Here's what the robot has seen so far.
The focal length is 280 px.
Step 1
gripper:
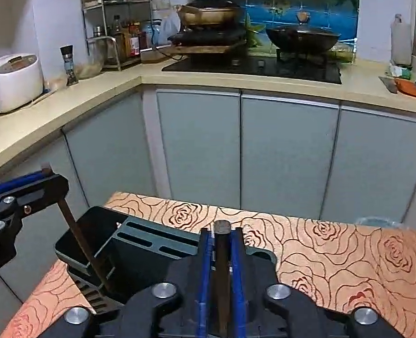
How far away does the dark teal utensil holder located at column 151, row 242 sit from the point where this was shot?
250 mm
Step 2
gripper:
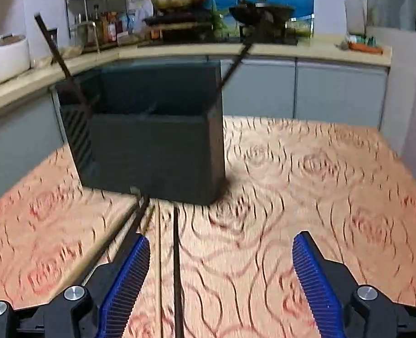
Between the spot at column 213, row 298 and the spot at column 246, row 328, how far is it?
42 mm
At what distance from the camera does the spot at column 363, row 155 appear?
428 mm
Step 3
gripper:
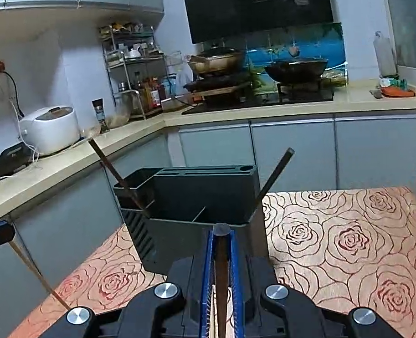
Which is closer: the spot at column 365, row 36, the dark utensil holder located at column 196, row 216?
the dark utensil holder located at column 196, row 216
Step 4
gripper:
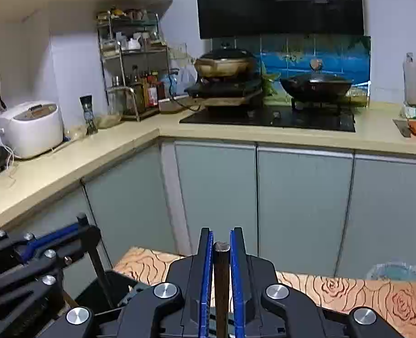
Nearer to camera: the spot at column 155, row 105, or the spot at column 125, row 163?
the spot at column 125, row 163
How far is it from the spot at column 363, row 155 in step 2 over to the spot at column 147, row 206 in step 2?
358 mm
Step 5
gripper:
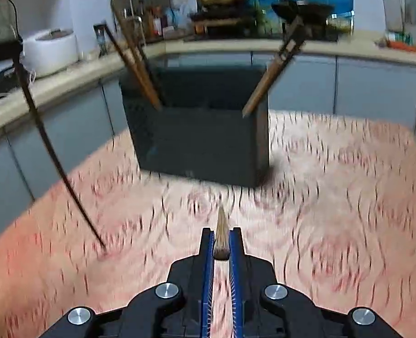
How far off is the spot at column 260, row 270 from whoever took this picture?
82 mm
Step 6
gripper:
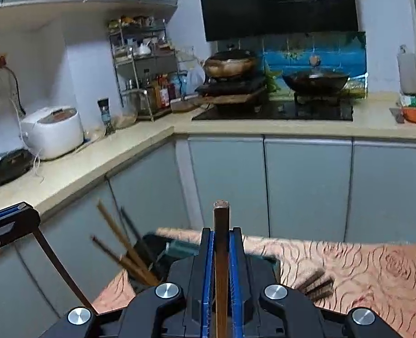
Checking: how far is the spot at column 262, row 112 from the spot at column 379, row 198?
652 mm
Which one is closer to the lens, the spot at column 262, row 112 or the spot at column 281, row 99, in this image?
the spot at column 262, row 112
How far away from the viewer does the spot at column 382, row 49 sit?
1177 mm
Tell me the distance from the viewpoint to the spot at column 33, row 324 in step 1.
316 mm
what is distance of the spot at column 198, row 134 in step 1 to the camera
1163 mm
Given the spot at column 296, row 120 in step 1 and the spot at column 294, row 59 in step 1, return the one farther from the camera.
the spot at column 294, row 59 in step 1
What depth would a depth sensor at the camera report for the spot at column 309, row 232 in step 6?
1209 mm
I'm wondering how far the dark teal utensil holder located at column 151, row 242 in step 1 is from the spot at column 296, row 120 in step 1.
845 mm
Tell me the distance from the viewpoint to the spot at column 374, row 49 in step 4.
1128 mm
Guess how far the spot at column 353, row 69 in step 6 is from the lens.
1300 mm
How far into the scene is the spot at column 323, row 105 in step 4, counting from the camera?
1116 mm
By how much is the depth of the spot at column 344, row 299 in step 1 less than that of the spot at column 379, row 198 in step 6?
656 mm
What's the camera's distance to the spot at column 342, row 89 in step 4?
1012 mm
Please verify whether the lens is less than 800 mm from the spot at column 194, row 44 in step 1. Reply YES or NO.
NO
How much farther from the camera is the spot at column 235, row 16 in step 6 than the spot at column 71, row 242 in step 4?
1192 mm
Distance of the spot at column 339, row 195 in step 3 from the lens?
555 mm
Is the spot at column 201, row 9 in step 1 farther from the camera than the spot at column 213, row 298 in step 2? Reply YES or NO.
YES
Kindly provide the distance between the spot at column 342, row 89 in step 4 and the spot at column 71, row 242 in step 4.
1118 mm
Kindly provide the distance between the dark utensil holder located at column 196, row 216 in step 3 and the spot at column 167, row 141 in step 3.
1068 mm
